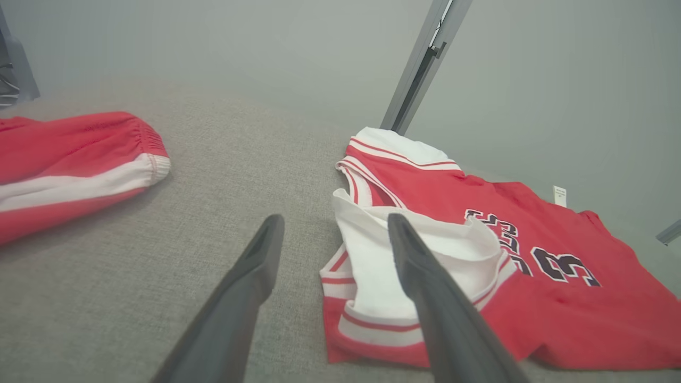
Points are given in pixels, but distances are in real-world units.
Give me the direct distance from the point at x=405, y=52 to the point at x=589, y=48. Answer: 391 millimetres.
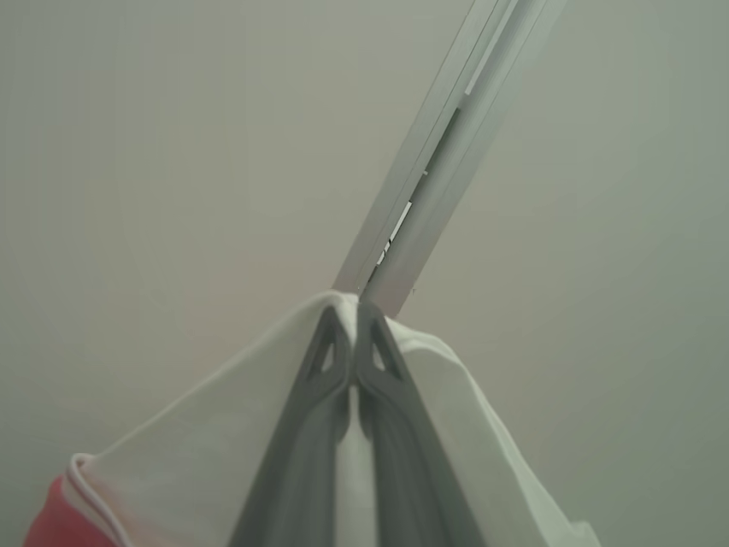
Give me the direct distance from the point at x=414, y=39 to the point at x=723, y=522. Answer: 856 millimetres.
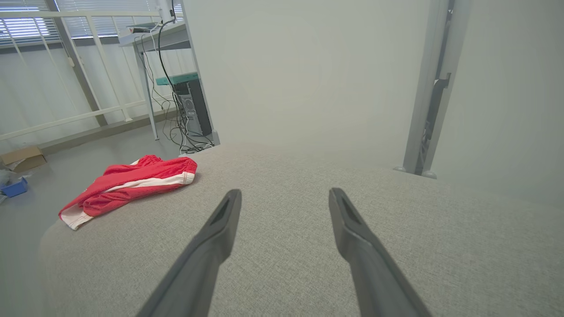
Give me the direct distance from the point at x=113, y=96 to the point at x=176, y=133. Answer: 721 millimetres.
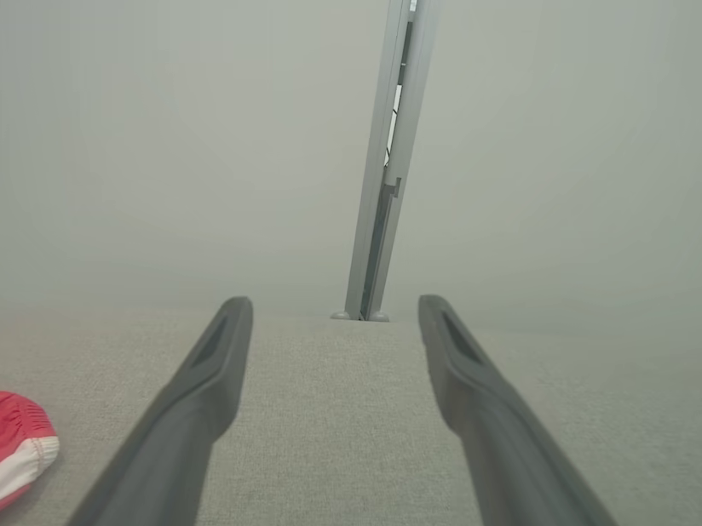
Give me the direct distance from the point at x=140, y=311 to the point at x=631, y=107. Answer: 797 millimetres.
